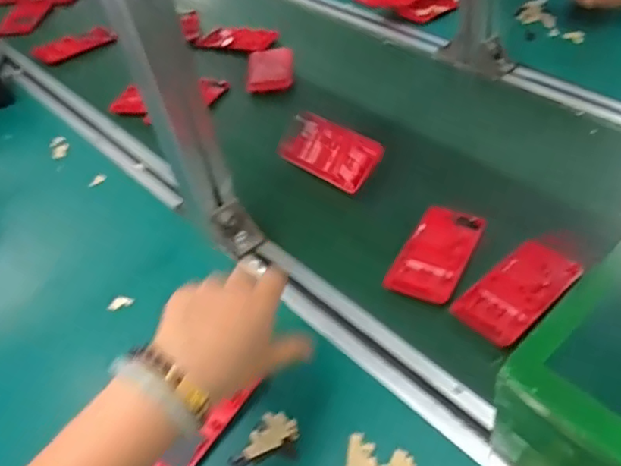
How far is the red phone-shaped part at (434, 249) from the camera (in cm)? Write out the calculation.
Opposite edges: (456, 211), (412, 298)
Actual size ~ 9.4 cm
Size in pixels = sqrt((456 - 412)**2 + (298 - 211)**2) = 97 px
Focal length ~ 580 px
Depth = focal length * actual size / size in pixels = 580 * 9.4 / 97 = 56.2 cm
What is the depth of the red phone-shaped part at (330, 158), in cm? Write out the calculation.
Opposite edges: (289, 128), (372, 172)
Actual size ~ 10.6 cm
Size in pixels = sqrt((372 - 289)**2 + (172 - 128)**2) = 94 px
Depth = focal length * actual size / size in pixels = 580 * 10.6 / 94 = 65.4 cm
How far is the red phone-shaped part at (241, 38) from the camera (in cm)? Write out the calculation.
Opposite edges: (200, 37), (274, 43)
Actual size ~ 11.6 cm
Size in pixels = sqrt((274 - 200)**2 + (43 - 37)**2) = 74 px
Depth = focal length * actual size / size in pixels = 580 * 11.6 / 74 = 90.9 cm
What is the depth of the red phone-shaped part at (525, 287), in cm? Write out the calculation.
Opposite edges: (475, 331), (557, 250)
Actual size ~ 10.6 cm
Size in pixels = sqrt((557 - 475)**2 + (331 - 250)**2) = 115 px
Depth = focal length * actual size / size in pixels = 580 * 10.6 / 115 = 53.5 cm
